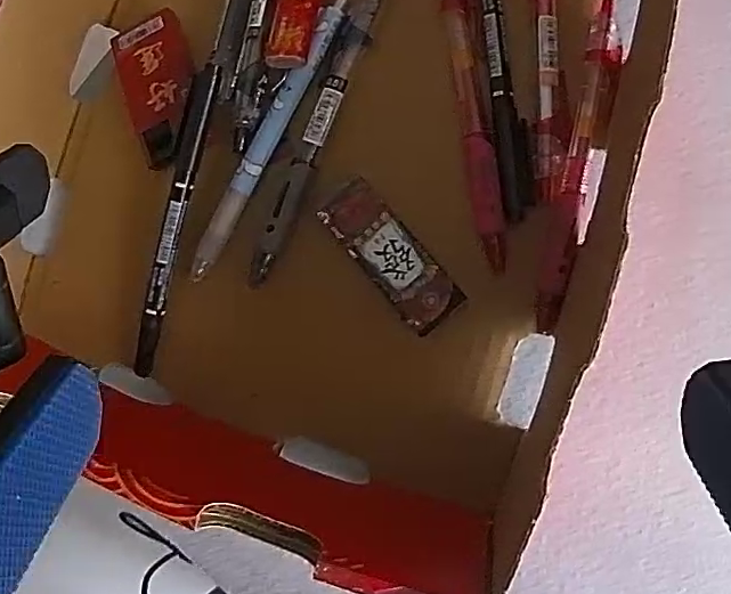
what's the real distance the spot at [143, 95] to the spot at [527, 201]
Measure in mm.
172 millimetres.
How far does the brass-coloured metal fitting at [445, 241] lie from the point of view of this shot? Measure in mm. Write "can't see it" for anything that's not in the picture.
can't see it
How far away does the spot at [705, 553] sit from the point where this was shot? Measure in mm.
266 millimetres.
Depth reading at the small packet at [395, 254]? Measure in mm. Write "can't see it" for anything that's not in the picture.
278 millimetres.
